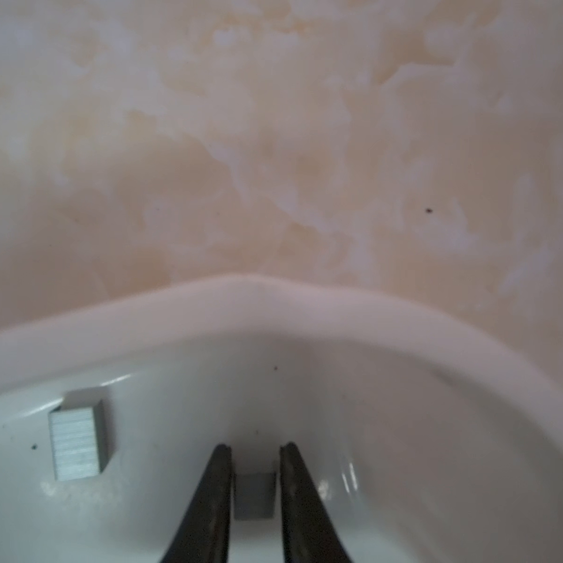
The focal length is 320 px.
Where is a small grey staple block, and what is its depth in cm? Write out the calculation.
Location: (77, 427)
Opposite edges: (75, 406), (83, 477)
Size in pixels = √((83 - 75)² + (477 - 406)²) = 71 px
Real size ≈ 1.9 cm
Depth = focal length · real size / size in pixels = 320 · 1.9 / 71 = 8.6 cm
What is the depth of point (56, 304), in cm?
9.4
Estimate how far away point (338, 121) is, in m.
0.101
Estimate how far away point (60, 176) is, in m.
0.094
